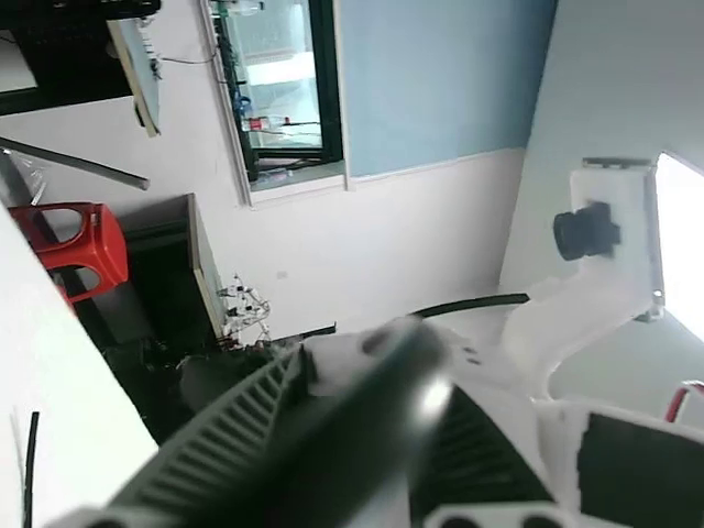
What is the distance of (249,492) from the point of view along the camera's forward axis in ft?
0.27

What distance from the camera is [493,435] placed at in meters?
0.10

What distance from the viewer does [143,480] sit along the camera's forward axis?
0.08m

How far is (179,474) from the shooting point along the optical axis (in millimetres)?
85

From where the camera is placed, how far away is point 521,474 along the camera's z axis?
86 millimetres

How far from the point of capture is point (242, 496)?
8.3 centimetres
